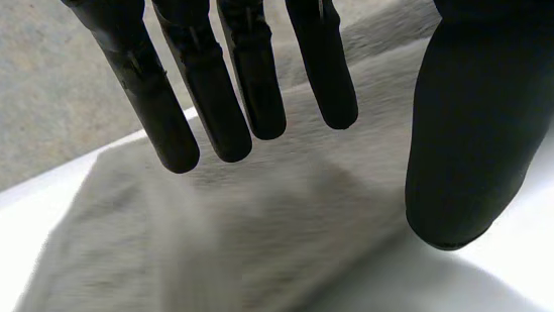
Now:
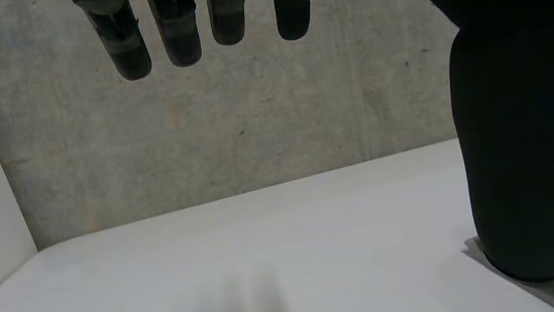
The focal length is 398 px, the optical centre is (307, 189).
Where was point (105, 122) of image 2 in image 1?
out of view
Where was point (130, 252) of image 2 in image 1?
[1, 215]
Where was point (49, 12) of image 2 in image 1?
out of view
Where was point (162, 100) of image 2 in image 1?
[6, 37]
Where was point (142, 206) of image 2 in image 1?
[20, 166]
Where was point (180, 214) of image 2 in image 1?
[66, 167]
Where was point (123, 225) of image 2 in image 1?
[3, 192]
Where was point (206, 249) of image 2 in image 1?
[80, 192]
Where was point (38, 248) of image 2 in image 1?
out of view
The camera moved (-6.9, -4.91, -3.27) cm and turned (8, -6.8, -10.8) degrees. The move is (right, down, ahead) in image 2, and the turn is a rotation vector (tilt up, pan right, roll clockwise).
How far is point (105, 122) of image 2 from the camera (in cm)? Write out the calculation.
Match in image 1: out of view, so can't triangulate
Depth ≈ 61.2 cm
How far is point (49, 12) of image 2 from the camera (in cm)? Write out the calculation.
Match in image 1: out of view, so can't triangulate
Depth ≈ 56.5 cm
